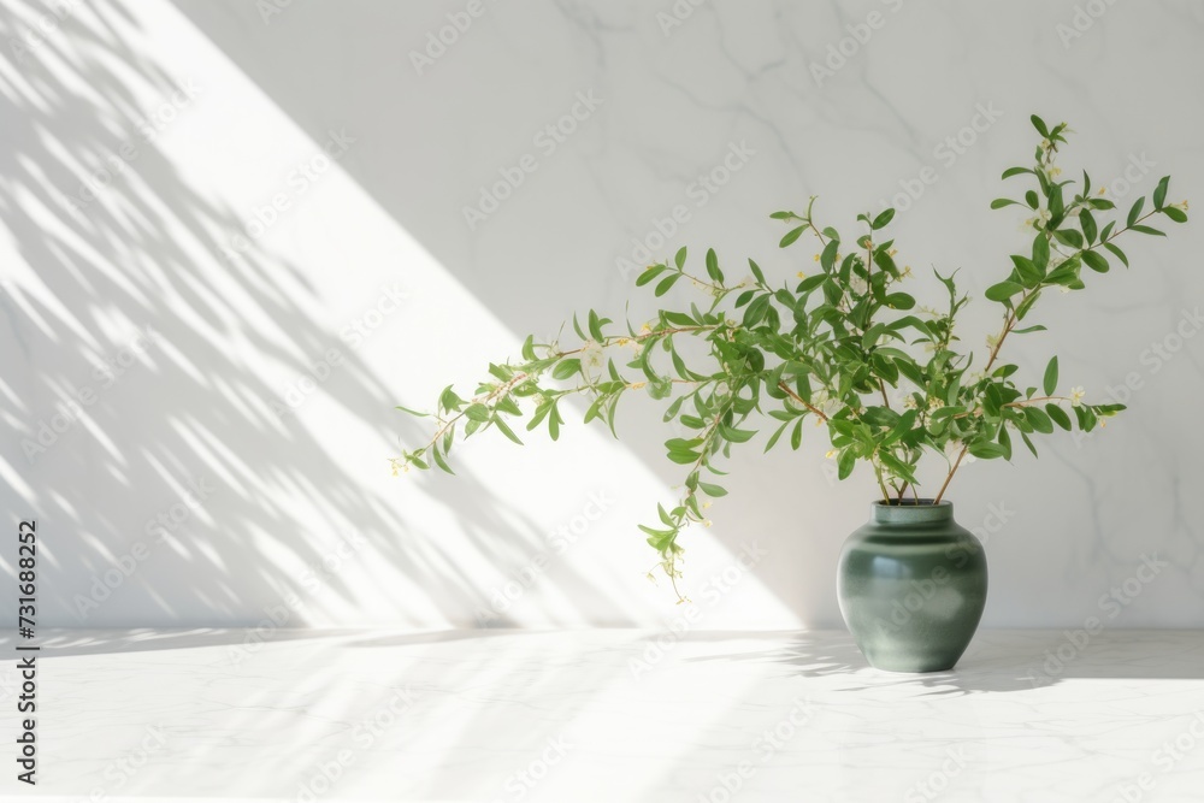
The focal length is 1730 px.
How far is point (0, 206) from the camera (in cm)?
244.6
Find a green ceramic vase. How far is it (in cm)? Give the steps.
Location: (912, 586)
Edges: (912, 503), (913, 671)
Size in pixels = √((913 - 912)² + (671 - 503)²) = 168 px
Actual size ≈ 20.0 cm
Depth = focal length × actual size / size in pixels = 1730 × 20.0 / 168 = 206.0 cm
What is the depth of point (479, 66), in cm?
234.9
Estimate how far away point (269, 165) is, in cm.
239.2
